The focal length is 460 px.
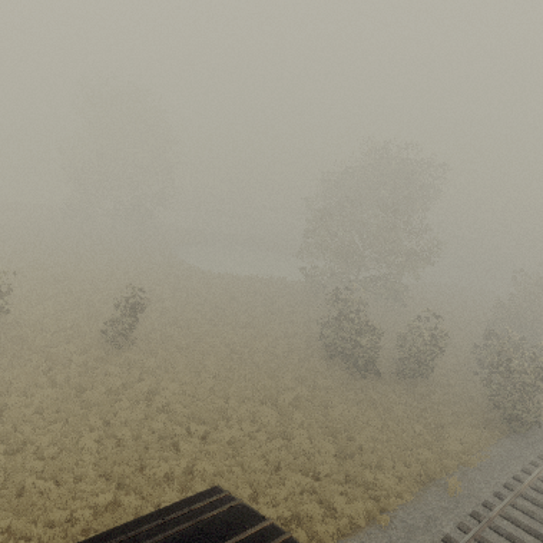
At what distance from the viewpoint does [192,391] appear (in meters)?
19.7

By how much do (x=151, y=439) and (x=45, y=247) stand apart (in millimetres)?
29586

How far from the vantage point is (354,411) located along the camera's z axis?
2173cm

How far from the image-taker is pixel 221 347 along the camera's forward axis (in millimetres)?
25253

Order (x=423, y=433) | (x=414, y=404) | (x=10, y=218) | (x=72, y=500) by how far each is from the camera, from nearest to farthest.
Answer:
(x=72, y=500) → (x=423, y=433) → (x=414, y=404) → (x=10, y=218)

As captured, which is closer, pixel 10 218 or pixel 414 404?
pixel 414 404

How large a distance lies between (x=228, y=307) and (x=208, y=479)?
19.3 metres

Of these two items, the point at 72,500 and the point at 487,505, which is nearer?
the point at 72,500

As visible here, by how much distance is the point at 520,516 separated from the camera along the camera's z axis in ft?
53.0

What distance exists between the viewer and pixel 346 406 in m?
21.9

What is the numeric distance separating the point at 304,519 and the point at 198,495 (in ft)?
30.1

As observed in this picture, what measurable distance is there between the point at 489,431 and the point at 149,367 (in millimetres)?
16310

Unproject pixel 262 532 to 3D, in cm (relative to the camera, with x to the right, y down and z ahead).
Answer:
(-13, 313, 550)

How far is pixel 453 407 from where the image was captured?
25.8 meters

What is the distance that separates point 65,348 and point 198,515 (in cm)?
1826

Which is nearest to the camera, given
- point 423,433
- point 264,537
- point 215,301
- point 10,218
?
point 264,537

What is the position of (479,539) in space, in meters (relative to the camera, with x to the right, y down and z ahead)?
(6.08, 7.98, 14.31)

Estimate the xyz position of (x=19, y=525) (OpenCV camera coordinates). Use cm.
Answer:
(-632, 635, 1083)

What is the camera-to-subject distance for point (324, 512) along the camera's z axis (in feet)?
48.2

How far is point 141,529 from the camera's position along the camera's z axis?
17.1 feet

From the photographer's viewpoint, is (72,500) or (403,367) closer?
(72,500)
